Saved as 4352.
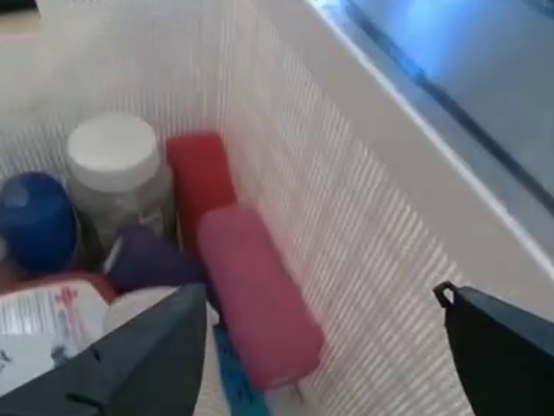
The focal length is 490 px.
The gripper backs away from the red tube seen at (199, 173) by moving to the right.
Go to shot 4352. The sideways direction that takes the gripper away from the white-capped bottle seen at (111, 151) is right.
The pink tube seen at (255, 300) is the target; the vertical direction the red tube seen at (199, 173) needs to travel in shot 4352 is down.
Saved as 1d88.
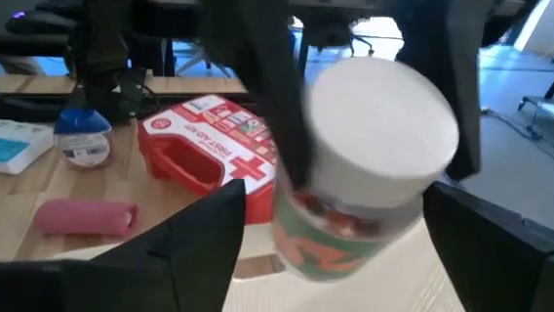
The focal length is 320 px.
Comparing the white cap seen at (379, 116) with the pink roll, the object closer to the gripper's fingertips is the white cap.
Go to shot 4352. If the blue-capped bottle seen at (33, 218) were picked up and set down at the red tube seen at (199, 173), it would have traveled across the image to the right.
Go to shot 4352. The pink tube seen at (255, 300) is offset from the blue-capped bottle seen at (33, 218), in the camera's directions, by 12.7 centimetres to the right, 4.4 centimetres down and 1.4 centimetres back.
